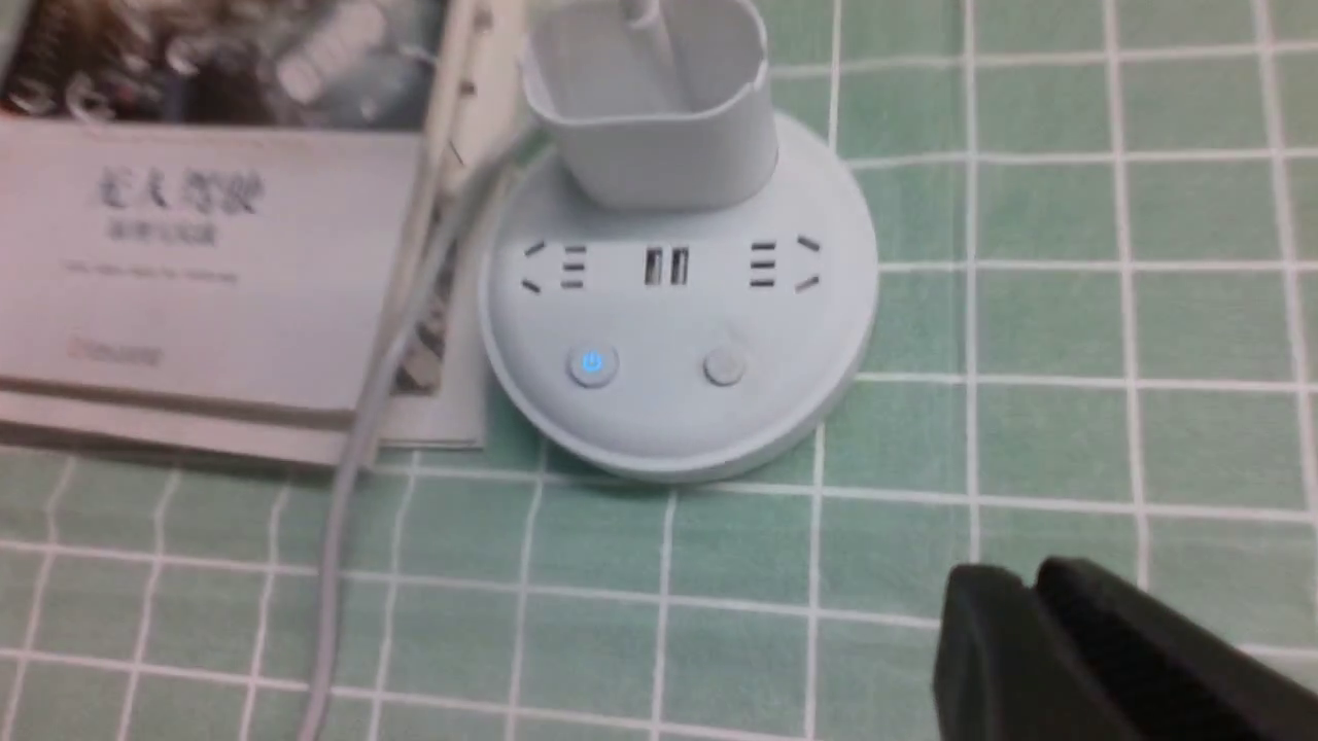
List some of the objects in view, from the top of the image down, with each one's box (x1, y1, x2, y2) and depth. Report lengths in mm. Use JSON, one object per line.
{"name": "book", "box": [0, 0, 485, 463], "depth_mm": 340}
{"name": "book", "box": [381, 0, 527, 448], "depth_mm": 334}
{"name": "white round power strip", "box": [480, 115, 878, 483], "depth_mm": 297}

